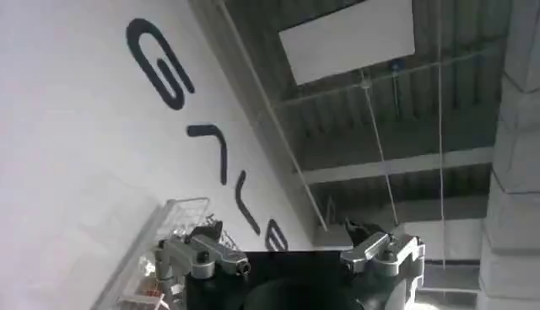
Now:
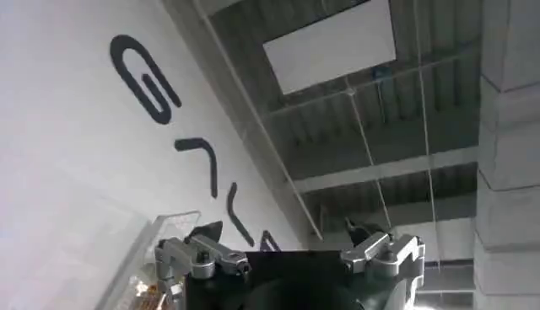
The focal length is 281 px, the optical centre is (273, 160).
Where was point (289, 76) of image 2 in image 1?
[304, 66]
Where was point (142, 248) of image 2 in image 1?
[151, 231]
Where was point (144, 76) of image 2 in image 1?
[159, 60]
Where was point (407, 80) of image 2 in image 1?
[425, 75]
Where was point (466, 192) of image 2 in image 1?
[478, 192]
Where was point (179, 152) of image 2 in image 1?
[190, 137]
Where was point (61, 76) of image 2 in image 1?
[78, 58]
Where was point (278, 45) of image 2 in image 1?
[295, 35]
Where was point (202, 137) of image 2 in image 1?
[214, 124]
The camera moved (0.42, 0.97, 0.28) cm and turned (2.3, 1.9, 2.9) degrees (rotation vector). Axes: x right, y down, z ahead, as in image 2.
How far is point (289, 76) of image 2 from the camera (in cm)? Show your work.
In image 1: (304, 66)
Lens distortion: small
Without the rotation = (304, 66) rotated by (-2.3, -1.9, -2.9) degrees = (290, 77)
Parallax in x = 290 - 289 = 1 px, too small to triangulate
Depth by eye ~ 242.4 cm
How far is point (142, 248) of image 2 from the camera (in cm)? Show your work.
In image 1: (151, 231)
Lens distortion: small
Without the rotation = (151, 231) rotated by (-2.3, -1.9, -2.9) degrees = (142, 251)
Parallax in y = 251 - 248 = 3 px, too small to triangulate
Depth by eye ~ 147.5 cm
